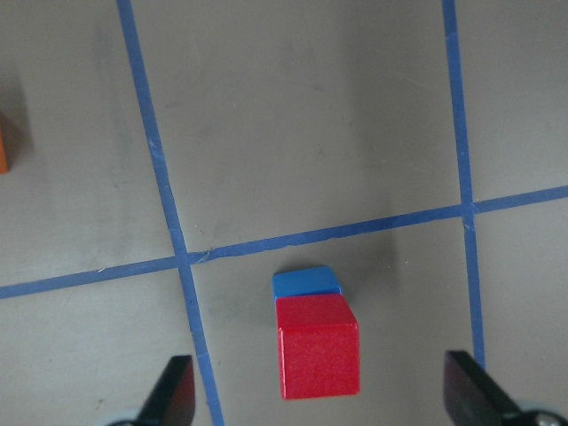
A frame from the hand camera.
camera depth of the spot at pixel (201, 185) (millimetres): 320
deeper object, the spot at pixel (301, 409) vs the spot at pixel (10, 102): spot at pixel (301, 409)
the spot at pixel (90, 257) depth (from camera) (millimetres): 324
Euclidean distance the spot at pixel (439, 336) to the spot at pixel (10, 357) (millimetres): 360
